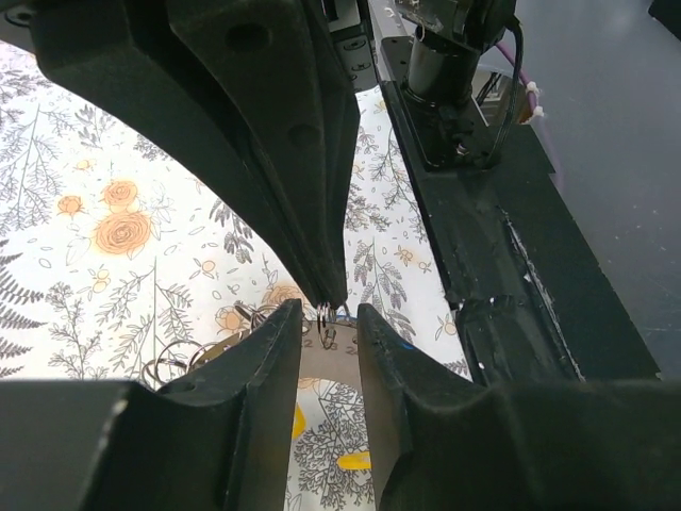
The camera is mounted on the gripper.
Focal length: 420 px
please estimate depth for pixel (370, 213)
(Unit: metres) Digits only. 0.336
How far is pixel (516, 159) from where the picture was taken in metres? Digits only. 0.373
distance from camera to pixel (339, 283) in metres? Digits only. 0.154
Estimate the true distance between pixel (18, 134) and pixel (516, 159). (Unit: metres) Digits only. 0.452
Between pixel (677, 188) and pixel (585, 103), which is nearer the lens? pixel (677, 188)
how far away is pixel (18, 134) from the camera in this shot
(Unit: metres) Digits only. 0.376
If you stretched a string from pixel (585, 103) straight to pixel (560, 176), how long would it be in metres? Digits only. 0.117
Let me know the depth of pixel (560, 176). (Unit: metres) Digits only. 0.365
